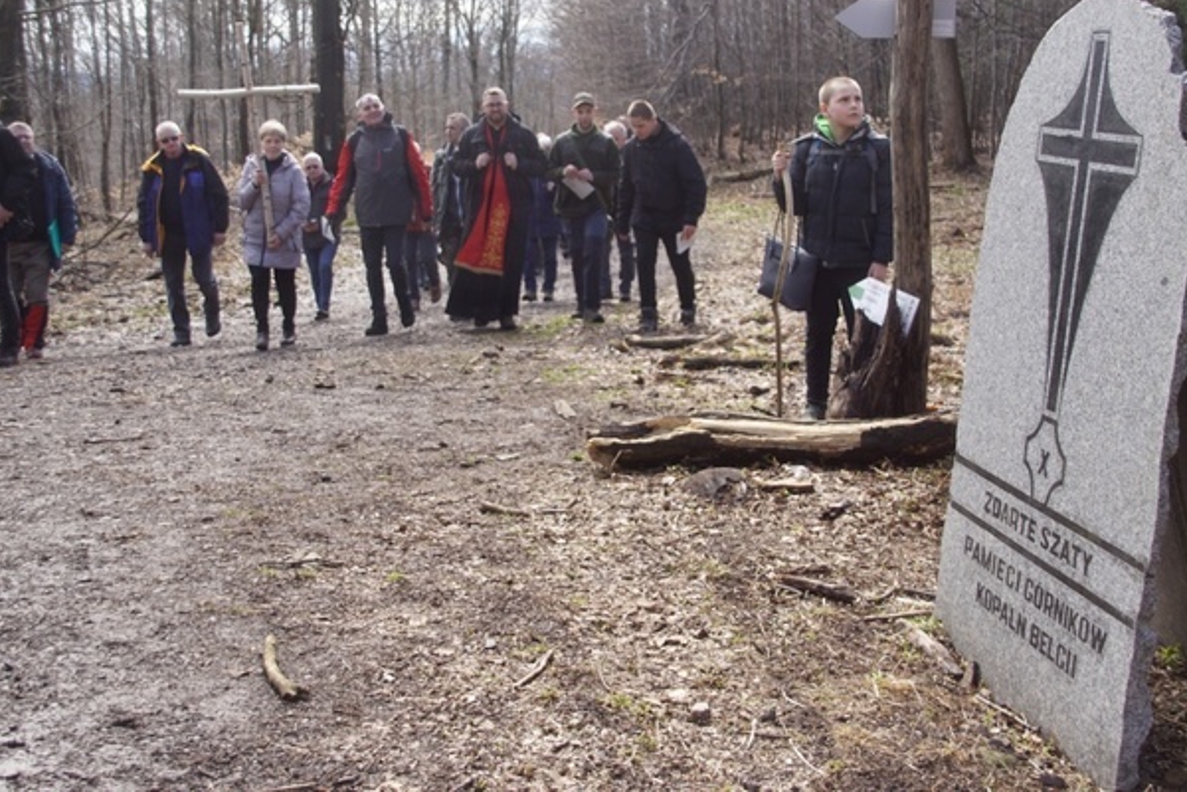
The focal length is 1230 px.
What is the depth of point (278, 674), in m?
3.941
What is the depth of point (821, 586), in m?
4.656
